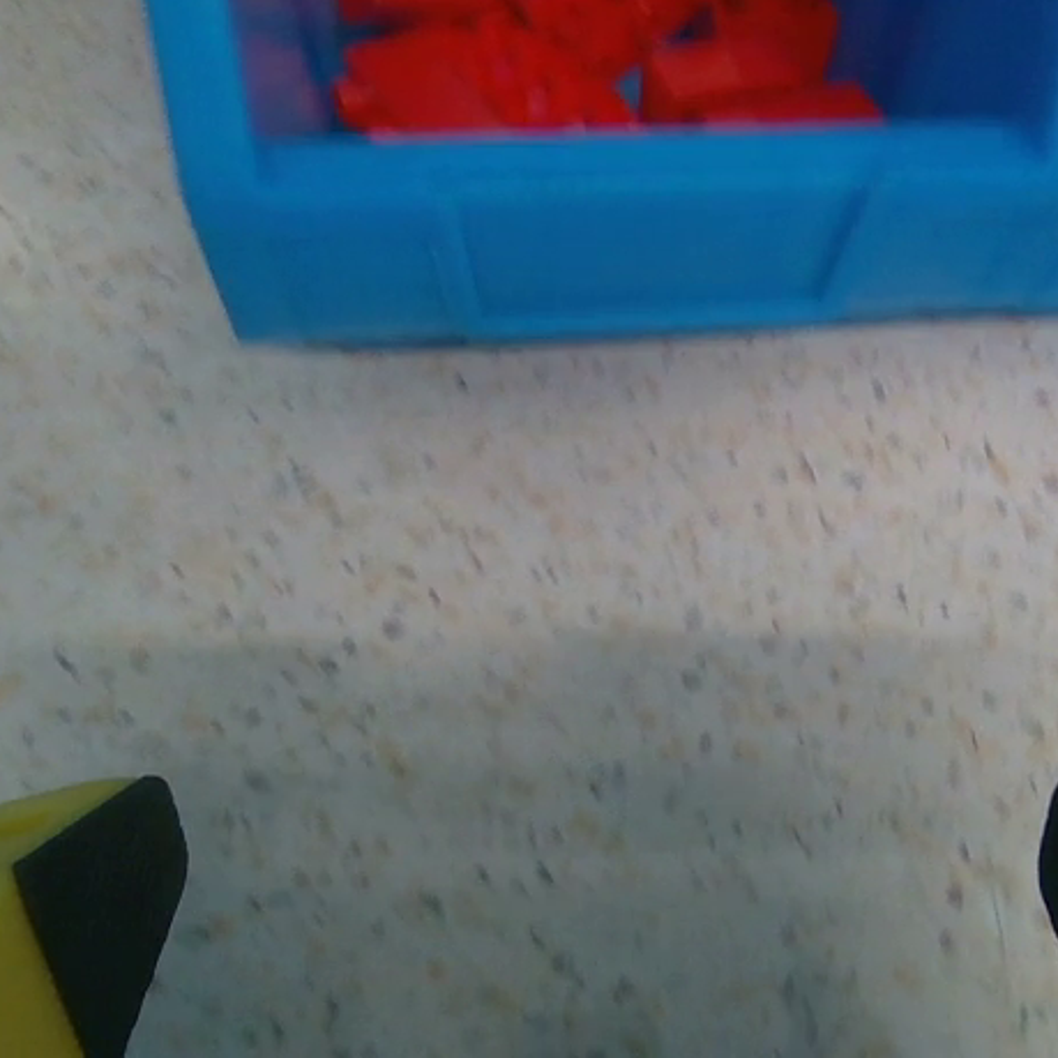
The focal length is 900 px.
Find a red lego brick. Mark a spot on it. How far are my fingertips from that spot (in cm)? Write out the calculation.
Where the fingertips would meet: at (609, 833), depth ≈ 9.3 cm
Red lego brick: at (835, 100), depth ≈ 19.3 cm
Forward = object depth - fingertip depth = 19.3 - 9.3 = 10.0 cm
Right of the fingertips ≈ 5.0 cm
Down from the fingertips ≈ -12.1 cm
Distance = √(forward² + right² + down²) = √(10.0² + 5.0² + (-12.1)²) = 16.5 cm
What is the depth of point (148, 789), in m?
0.09
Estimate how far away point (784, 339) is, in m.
0.20
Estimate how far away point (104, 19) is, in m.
0.27
